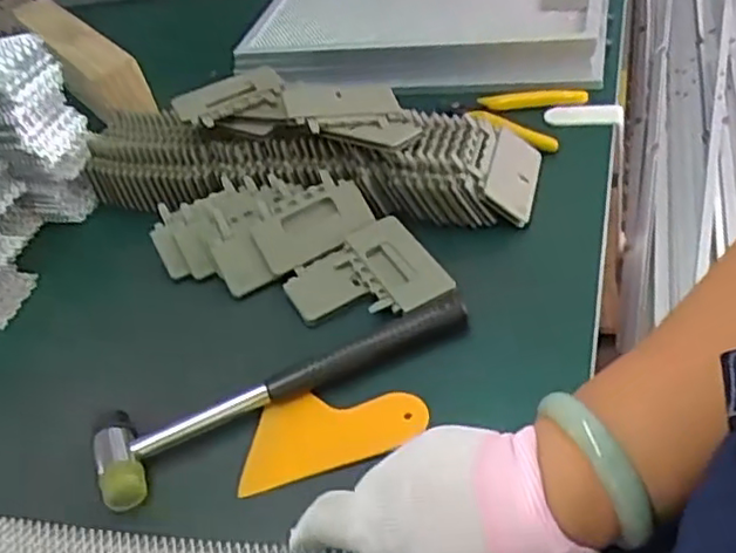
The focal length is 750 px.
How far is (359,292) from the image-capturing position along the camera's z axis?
50.2 centimetres

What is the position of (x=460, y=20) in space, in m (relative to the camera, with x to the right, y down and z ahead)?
(0.112, -0.313, 0.911)

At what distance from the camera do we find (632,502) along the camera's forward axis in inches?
12.04

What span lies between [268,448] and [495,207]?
8.95 inches

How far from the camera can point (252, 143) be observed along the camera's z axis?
57.4 centimetres

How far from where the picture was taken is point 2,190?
61.4 cm

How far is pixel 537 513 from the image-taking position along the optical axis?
30.5 centimetres

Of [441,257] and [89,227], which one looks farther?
[89,227]

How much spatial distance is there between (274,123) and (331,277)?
0.133 m

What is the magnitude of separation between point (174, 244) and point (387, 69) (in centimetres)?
26.5

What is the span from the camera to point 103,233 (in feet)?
2.019

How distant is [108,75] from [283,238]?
0.945 ft

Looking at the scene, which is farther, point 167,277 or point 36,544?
point 167,277

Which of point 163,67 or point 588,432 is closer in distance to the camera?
point 588,432

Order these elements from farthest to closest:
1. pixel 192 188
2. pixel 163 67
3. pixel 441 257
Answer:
pixel 163 67
pixel 192 188
pixel 441 257

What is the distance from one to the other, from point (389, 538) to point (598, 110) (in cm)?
42.6

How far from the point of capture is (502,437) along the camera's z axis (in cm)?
34.1

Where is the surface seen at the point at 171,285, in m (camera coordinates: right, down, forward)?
(-0.145, 0.006, 0.552)

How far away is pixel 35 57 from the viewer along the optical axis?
1.939 ft

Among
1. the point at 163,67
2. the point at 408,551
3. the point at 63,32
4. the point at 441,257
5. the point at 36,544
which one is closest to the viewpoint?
the point at 408,551

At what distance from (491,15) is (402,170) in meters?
0.464

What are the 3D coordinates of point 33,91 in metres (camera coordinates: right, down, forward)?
(-0.268, -0.148, 0.598)

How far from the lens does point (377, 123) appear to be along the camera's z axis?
0.550m
